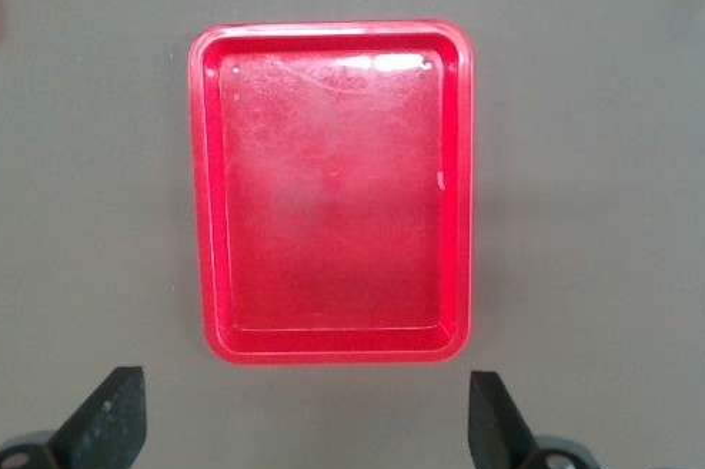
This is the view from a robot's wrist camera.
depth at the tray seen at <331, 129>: 54.9 centimeters
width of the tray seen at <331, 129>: 26.4 centimeters
